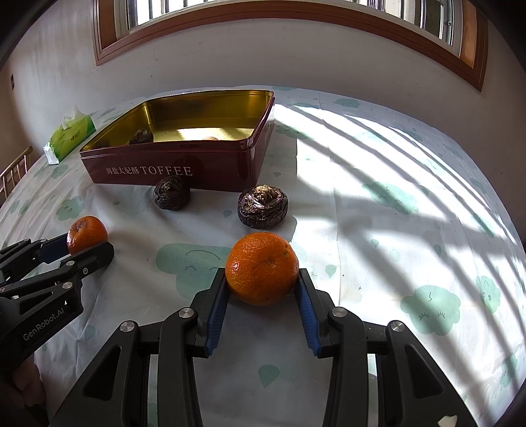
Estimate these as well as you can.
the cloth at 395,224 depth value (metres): 0.156
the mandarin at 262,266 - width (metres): 0.038
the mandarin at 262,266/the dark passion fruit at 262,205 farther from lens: dark passion fruit
